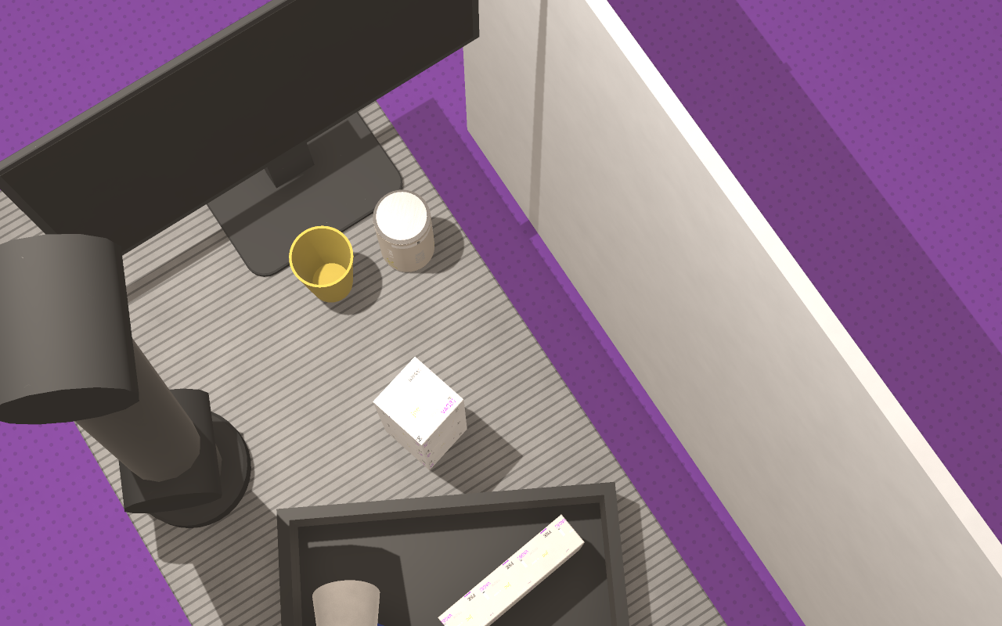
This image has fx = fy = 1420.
- the spot at x=37, y=524 z-depth: 239 centimetres
- est. distance the spot at x=37, y=524 to the spot at x=72, y=109: 75 centimetres
- camera-to-cup seen at x=323, y=262 distance: 173 centimetres
- depth reading for the can seen at x=404, y=230: 162 centimetres
- more remote of the spot at x=715, y=142 and the box seen at x=515, y=577: The spot at x=715, y=142
